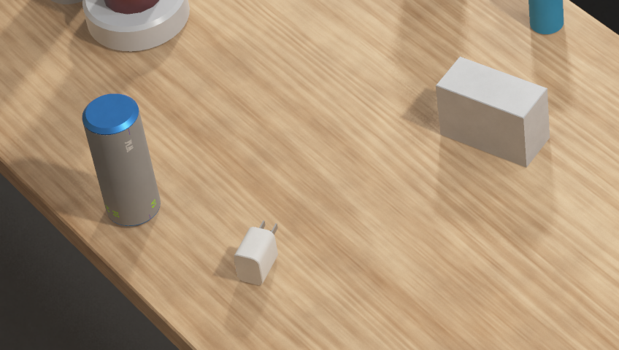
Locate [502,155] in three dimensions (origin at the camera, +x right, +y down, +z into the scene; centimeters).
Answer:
(18.5, -1.9, 217.2)

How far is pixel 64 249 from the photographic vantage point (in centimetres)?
299.3

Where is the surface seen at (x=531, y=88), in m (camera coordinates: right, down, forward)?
(0.210, -0.082, 2.139)

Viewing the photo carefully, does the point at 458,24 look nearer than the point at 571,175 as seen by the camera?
No

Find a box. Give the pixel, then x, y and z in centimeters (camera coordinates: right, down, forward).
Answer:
(493, 111), at (17.3, -5.9, 213.4)

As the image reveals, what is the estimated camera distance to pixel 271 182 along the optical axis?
2.188 metres

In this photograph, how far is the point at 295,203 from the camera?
85.25 inches

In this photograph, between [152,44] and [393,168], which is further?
[152,44]

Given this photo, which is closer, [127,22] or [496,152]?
[496,152]

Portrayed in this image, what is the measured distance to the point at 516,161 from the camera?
216.5 cm

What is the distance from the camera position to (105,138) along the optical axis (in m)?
2.077

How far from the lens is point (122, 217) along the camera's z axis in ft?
7.075

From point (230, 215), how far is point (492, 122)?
0.265 metres

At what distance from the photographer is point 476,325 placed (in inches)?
80.22

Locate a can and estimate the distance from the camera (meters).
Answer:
(121, 159), 2.098 meters

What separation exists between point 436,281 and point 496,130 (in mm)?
168

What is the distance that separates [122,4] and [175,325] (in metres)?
0.400

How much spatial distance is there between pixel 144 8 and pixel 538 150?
1.452 feet

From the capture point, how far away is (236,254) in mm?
2079
